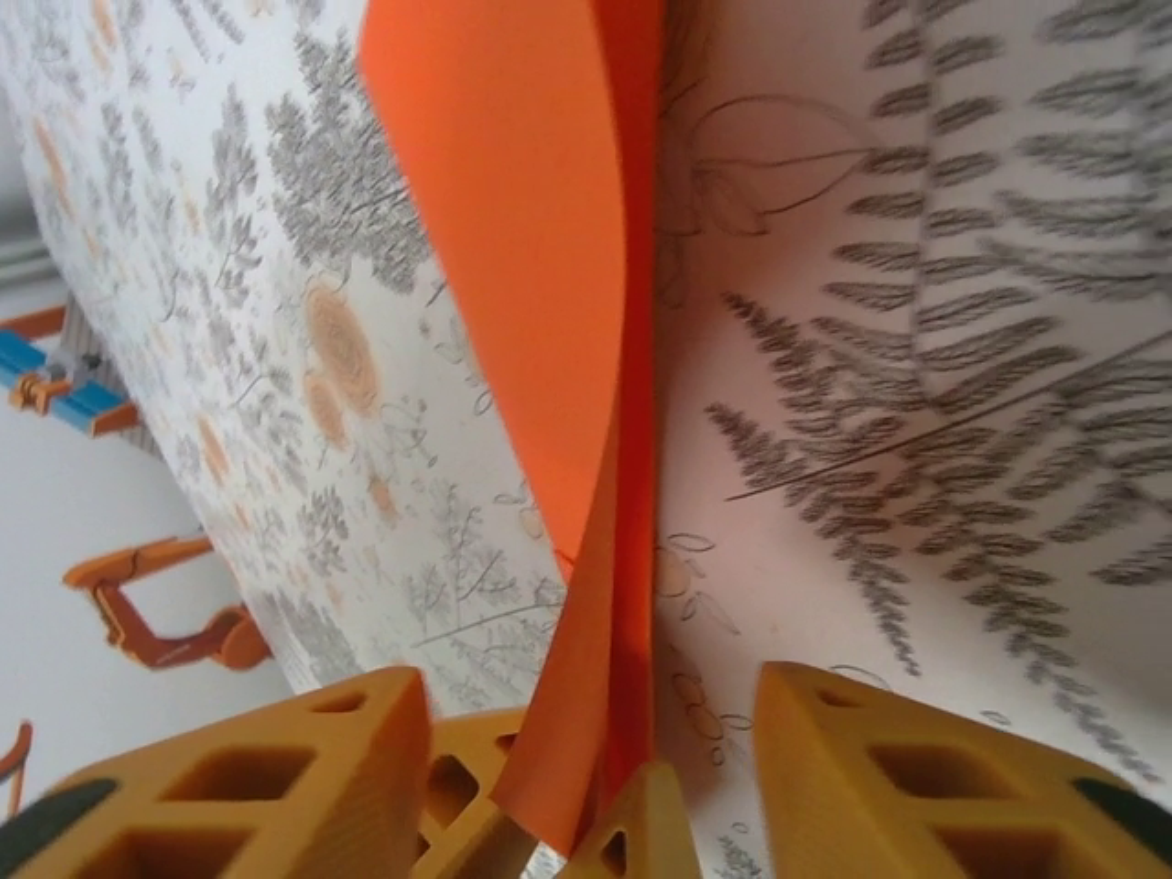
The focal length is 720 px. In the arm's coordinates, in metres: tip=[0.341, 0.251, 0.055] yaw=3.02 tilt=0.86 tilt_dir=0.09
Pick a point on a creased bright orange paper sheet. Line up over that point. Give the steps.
Creased bright orange paper sheet: pixel (515, 105)
Where the gripper would land: (780, 554)
Offset right in the image ≈ -0.055 m
Offset up in the image ≈ 0.060 m
Image right, in the arm's axes = (cos(yaw), sin(yaw)) = (cos(3.02), sin(3.02)) = (-0.993, 0.121)
Image up, in the arm's axes = (-sin(yaw), cos(yaw)) = (-0.121, -0.993)
Move = offset right * image right + offset up * image up = -0.055 * (-0.993, 0.121) + 0.060 * (-0.121, -0.993) = (0.047, -0.066) m
Goal = tip + move = (0.341, 0.251) + (0.047, -0.066) = (0.388, 0.185) m
Length of the move = sqrt(0.047^2 + (-0.066)^2) = 0.081 m
Already lined up (within 0.02 m)? 0.081 >= 0.02, so no
